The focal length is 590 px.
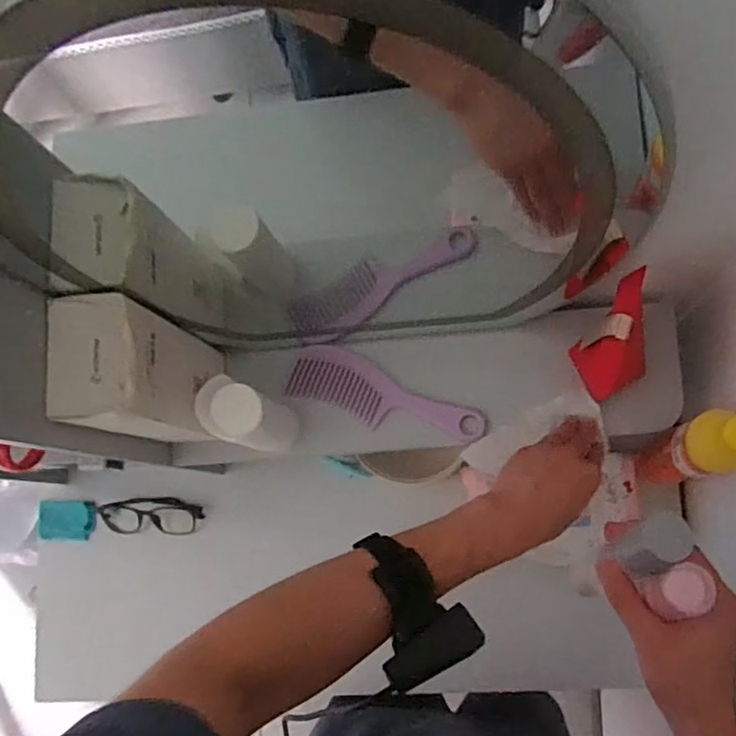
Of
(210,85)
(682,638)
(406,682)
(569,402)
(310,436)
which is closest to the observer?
(682,638)

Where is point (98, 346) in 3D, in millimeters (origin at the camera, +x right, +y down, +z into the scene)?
(-207, -13, 491)

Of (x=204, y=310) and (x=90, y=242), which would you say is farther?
(x=204, y=310)

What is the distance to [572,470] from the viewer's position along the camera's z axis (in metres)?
0.452

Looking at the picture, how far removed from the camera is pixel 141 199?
519mm

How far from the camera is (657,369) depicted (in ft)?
1.812

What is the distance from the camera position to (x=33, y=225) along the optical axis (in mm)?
492

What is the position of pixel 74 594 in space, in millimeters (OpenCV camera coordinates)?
(-363, 285, 746)

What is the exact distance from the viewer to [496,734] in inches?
23.14

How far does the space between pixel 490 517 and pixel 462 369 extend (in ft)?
0.686

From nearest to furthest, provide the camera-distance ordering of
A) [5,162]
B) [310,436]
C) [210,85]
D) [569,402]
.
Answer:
[5,162] → [569,402] → [310,436] → [210,85]

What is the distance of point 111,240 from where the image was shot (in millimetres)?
510

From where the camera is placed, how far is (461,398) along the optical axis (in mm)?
598

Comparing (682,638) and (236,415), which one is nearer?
(682,638)

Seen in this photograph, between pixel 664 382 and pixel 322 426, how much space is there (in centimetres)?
34.2

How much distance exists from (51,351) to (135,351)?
62 mm

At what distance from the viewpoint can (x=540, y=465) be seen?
0.454m

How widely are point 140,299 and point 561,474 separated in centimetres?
36.4

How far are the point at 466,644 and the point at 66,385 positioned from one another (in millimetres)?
355

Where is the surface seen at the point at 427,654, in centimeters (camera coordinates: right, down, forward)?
(4.1, 19.6, 38.1)

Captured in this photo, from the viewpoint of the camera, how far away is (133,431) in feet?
1.678

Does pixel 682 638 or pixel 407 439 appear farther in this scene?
pixel 407 439

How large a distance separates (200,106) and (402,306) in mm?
1586
